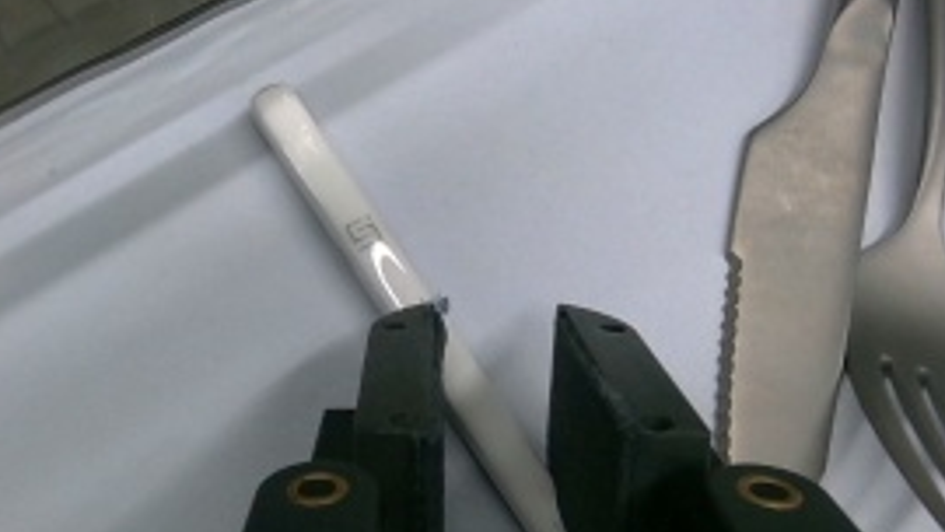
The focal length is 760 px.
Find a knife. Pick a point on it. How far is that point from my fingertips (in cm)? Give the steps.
Where the fingertips would meet: at (495, 372), depth ≈ 11.4 cm
Knife: at (810, 152), depth ≈ 13.5 cm
Ahead = object depth - fingertip depth = 13.5 - 11.4 = 2.1 cm
Right of the fingertips ≈ 5.8 cm
Down from the fingertips ≈ -3.8 cm
Distance = √(ahead² + right² + down²) = √(2.1² + 5.8² + (-3.8)²) = 7.2 cm
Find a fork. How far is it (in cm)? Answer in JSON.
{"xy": [918, 351], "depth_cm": 12.1}
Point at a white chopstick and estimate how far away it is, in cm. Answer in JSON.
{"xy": [488, 432], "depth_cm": 11.4}
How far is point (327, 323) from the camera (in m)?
0.12
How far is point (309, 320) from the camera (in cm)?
12.0
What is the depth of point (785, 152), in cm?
13.5
